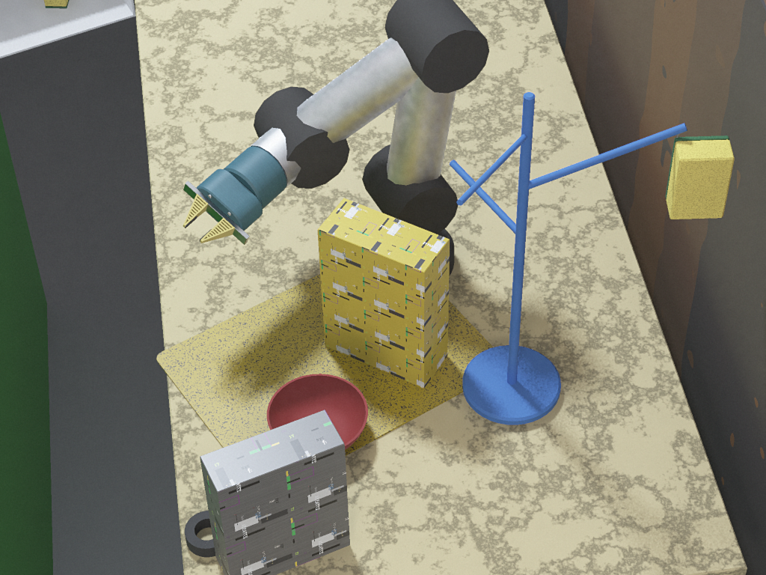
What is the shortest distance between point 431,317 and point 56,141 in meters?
1.980

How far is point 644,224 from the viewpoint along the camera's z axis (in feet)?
8.313

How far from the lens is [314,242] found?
2412 millimetres

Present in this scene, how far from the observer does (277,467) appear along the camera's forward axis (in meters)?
1.885

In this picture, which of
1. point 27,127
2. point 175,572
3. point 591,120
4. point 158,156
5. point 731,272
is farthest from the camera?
point 27,127

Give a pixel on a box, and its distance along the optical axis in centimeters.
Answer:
[384, 291], 212.2 centimeters

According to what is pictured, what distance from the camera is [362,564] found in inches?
80.25

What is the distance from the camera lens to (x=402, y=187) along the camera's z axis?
7.286ft

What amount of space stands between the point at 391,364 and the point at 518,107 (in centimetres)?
57.7

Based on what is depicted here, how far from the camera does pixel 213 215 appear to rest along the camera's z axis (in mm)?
2159

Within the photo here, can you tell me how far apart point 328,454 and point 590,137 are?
2.819 feet

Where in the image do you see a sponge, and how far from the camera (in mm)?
[699,177], 1893 mm

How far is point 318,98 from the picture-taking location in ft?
7.143

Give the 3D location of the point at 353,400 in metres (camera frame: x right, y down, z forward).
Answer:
(-0.038, 0.147, 2.176)

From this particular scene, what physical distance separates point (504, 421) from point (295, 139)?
45.7 cm

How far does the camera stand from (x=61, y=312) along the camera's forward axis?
353.2cm

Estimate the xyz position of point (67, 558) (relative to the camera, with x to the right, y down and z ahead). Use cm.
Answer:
(-58.7, 50.4, 311.3)

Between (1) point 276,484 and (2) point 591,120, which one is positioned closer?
(1) point 276,484

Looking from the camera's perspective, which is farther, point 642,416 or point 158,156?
point 158,156
